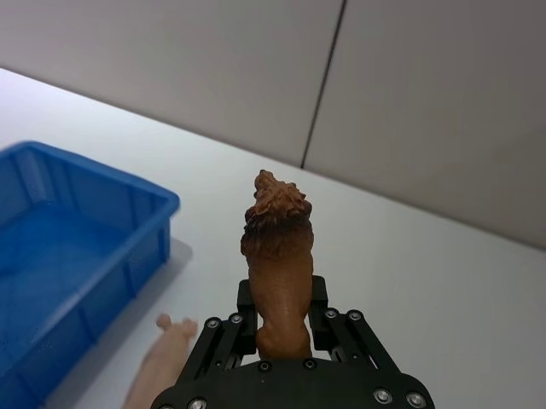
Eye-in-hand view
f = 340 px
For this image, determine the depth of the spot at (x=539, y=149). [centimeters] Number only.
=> 38.7
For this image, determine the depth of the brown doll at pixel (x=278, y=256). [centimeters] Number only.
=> 15.0
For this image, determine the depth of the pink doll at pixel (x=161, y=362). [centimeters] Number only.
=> 21.3
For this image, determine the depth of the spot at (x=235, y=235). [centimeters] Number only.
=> 38.0
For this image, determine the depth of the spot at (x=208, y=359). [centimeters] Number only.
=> 12.9
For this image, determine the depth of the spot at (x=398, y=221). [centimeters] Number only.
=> 44.3
